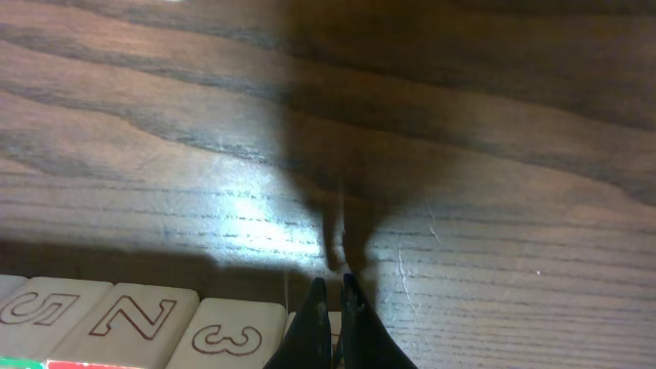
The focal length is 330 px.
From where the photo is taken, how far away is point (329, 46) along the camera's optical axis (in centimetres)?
8.0

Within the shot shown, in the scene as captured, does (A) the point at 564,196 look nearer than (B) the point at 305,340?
No

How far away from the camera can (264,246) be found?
0.343 ft

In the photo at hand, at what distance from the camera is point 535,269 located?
0.102 meters

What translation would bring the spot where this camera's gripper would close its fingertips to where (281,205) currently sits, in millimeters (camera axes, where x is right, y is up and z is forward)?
(-13, 28, 3)

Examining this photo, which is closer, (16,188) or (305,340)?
(305,340)

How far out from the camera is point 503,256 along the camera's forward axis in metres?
0.101

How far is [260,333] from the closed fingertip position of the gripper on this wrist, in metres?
0.023

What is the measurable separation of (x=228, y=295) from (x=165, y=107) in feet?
0.212

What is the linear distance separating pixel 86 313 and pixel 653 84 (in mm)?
164

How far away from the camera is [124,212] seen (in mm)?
103

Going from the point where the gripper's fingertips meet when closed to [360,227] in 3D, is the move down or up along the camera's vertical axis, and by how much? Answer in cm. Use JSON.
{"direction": "up", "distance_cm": 2.2}

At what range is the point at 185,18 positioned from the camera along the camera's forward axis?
0.079 metres

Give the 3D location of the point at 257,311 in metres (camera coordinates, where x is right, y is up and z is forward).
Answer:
(-0.022, -0.042, 0.109)

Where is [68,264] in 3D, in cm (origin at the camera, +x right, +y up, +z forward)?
(-8.7, -2.8, 11.2)

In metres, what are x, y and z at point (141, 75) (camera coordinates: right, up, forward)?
(-0.047, 0.028, 0.085)

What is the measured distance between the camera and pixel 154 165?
0.313ft

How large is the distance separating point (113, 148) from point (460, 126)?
9.6 centimetres

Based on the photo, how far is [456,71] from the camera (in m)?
0.080

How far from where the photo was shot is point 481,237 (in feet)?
0.323

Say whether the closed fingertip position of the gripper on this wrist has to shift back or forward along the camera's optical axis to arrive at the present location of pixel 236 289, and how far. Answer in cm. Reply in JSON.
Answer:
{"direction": "forward", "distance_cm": 1.7}

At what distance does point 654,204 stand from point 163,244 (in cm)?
14.4

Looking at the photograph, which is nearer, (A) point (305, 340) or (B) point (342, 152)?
(A) point (305, 340)

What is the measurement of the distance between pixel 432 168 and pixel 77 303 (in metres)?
0.115

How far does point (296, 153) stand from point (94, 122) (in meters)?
0.057
